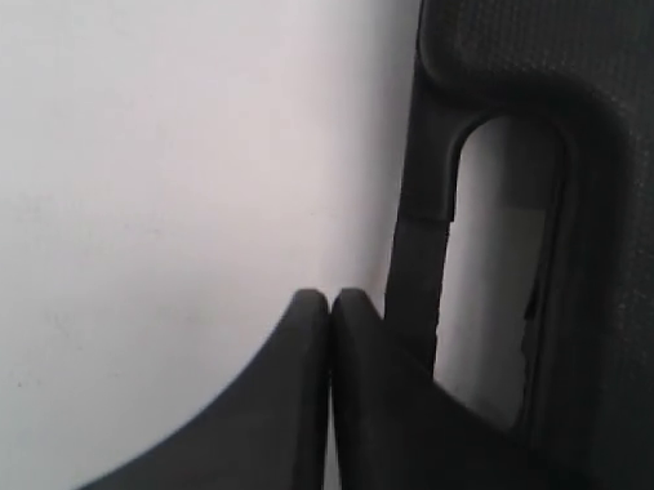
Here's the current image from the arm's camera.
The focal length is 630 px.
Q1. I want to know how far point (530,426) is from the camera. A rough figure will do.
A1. 15 cm.

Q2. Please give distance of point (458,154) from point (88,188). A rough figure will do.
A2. 13 cm.

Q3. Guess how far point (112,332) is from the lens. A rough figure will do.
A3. 22 cm.

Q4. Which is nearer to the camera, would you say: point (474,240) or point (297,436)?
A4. Point (297,436).

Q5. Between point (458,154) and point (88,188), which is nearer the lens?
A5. Point (458,154).

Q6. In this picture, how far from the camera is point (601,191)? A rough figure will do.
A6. 14 cm.

